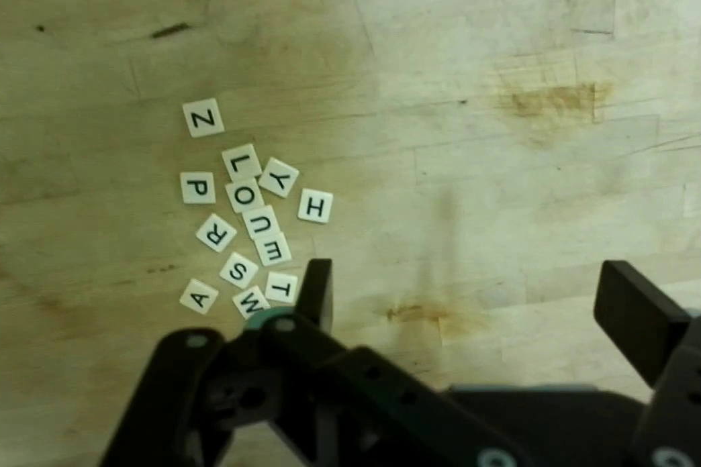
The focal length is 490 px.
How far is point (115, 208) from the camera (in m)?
0.294
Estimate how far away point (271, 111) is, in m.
0.281
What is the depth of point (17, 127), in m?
0.276
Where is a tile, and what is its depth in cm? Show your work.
Pixel: (203, 120)
Opposite edges: (199, 101), (207, 135)
Span in pixels = sqrt((207 - 199)^2 + (135 - 101)^2) = 35 px
Real span: about 1.9 cm
Distance = focal length * real span / span in pixels = 490 * 1.9 / 35 = 26.6 cm
